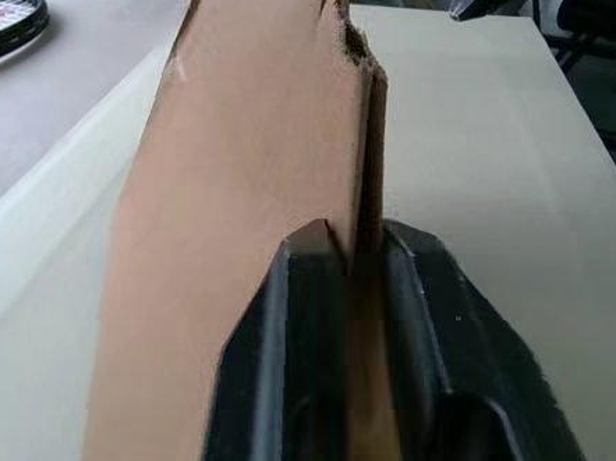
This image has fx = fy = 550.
For this image, determine the depth of the spot at pixel x=332, y=263. Round it.
Answer:
approx. 8 cm
Along the viewing direction, how far away is the spot at pixel x=549, y=236? Round it.
Answer:
approx. 29 cm
which is nearer, the spot at pixel x=612, y=263 or the spot at pixel x=29, y=327
Answer:
the spot at pixel x=29, y=327
Any idea how far the spot at pixel x=29, y=327 is from the spot at pixel x=612, y=263? Round it.
Answer:
approx. 28 cm
How far is the spot at pixel x=590, y=153 beyond the spot at pixel x=357, y=87 as seen from the camera? Round it.
Answer:
approx. 26 cm
Estimate how far from the lens the spot at pixel x=367, y=241 is. Round it.
Answer:
approx. 9 cm
Distance between the spot at pixel x=590, y=153 and the spot at pixel x=332, y=263 please
Round it.
Answer:
approx. 33 cm
